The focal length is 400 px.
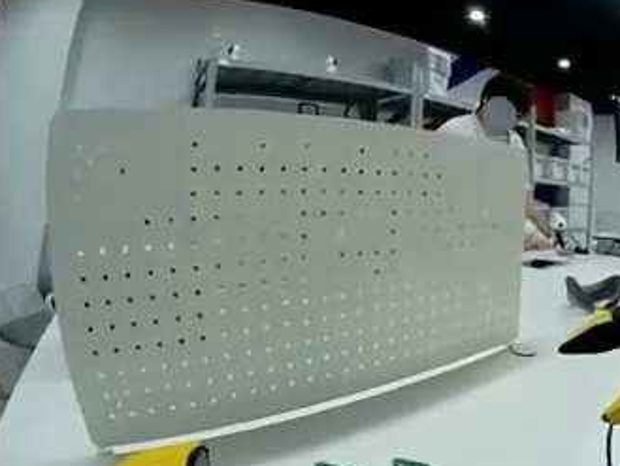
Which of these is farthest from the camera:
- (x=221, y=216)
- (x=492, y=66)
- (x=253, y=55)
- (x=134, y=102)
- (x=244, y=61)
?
(x=492, y=66)

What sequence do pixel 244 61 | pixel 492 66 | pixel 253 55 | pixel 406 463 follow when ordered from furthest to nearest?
pixel 492 66
pixel 253 55
pixel 244 61
pixel 406 463

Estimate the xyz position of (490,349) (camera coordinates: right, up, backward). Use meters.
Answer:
(0.313, -0.209, -0.628)

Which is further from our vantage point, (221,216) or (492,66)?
(492,66)

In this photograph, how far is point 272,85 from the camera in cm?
264.5

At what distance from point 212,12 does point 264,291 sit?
2.912 meters

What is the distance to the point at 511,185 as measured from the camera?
2.006ft

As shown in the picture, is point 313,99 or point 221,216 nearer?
point 221,216

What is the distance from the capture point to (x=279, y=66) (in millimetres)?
2355

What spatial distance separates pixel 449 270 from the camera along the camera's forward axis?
568 mm

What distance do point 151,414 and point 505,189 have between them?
2.041 ft

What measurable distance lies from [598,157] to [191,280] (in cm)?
579.4

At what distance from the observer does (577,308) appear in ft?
2.746

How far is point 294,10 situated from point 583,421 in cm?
335.2

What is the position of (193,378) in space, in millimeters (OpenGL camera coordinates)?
(-142, -159, -424)

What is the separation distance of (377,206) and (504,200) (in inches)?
10.07

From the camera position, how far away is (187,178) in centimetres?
40.7

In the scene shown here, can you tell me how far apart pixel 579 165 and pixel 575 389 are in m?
4.620

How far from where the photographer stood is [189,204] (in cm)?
41.1

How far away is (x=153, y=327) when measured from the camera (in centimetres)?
40.4

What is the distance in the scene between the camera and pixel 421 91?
2727mm

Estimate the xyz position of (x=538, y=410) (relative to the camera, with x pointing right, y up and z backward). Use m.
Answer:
(0.288, -0.236, -0.421)

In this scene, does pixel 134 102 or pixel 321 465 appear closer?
pixel 321 465
